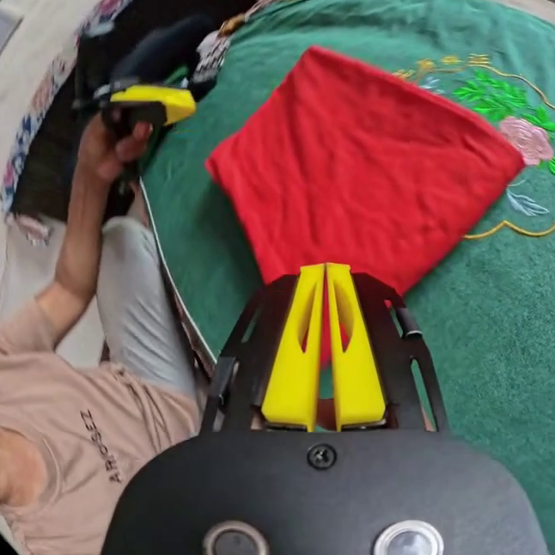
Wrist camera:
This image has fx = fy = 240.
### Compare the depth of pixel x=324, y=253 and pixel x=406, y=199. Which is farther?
pixel x=324, y=253

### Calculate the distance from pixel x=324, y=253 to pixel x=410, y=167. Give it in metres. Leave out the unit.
0.126

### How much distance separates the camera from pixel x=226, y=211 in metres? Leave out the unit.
0.405

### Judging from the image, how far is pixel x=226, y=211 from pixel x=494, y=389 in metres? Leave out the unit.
0.441

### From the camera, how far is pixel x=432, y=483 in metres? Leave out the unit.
0.033

